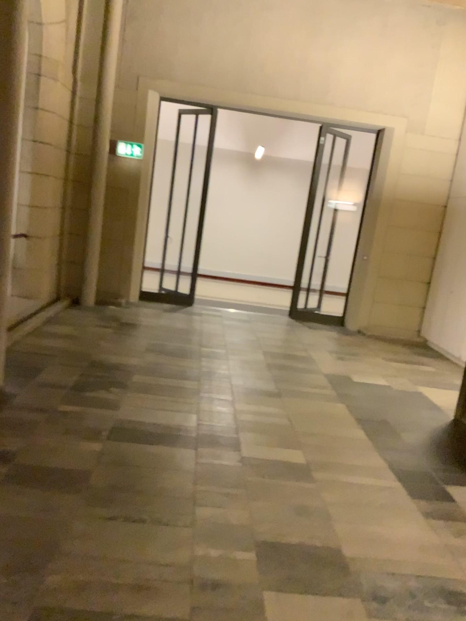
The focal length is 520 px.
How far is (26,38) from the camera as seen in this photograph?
372cm

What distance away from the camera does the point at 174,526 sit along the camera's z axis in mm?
2604

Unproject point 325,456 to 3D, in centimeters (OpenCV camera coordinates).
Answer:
(65, 107, 365)

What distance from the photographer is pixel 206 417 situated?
4000 millimetres

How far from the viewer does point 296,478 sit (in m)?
3.28

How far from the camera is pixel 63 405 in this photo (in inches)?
151

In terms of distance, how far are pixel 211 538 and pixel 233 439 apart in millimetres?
1154

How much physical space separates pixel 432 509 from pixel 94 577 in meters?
2.03

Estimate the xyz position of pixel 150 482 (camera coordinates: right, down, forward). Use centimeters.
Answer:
(-46, 102, 296)

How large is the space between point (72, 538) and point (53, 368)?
7.67ft

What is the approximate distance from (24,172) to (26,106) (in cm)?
48

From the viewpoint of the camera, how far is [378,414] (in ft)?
15.1

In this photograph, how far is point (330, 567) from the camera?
97.5 inches

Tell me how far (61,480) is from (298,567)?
1.34 metres

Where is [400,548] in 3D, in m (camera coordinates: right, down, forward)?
(0.88, 1.28, 2.71)

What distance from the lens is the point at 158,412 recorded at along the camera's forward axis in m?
3.95

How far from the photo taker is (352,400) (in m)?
4.86
